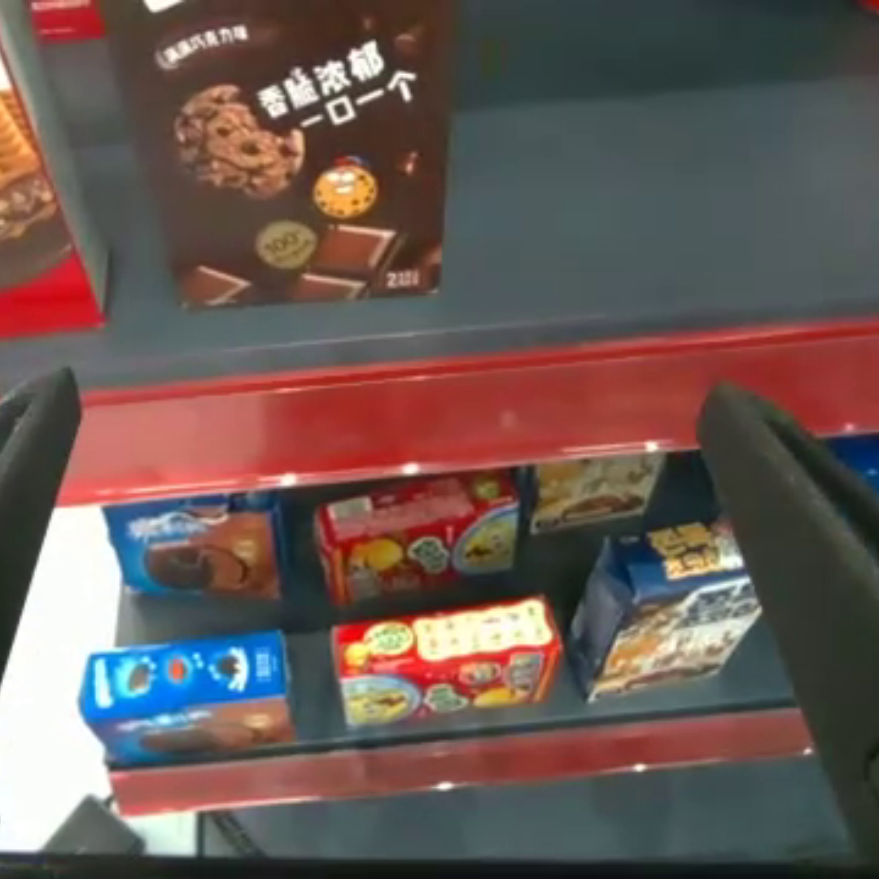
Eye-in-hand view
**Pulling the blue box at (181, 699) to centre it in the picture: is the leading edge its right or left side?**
Right

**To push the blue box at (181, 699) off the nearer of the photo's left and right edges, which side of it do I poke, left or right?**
Right

